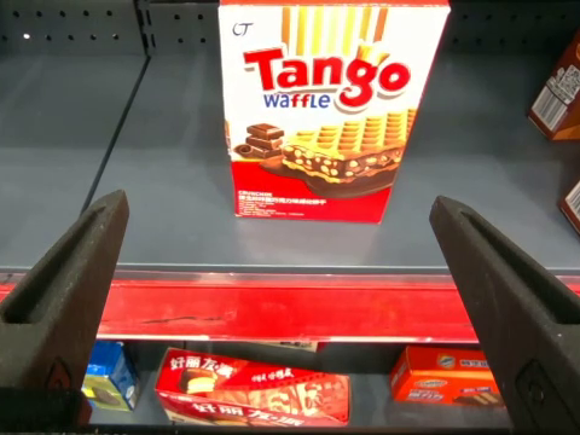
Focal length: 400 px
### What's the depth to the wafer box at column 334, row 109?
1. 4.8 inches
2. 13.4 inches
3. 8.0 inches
3.

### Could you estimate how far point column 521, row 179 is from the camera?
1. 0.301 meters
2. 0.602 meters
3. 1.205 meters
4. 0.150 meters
1.

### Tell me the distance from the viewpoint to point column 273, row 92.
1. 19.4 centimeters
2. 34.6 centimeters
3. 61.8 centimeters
1.

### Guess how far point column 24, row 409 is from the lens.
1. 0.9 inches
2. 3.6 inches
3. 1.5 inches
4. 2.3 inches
4.

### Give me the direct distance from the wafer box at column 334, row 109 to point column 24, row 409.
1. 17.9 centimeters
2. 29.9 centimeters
1.

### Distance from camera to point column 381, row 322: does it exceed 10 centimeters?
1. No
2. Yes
2.

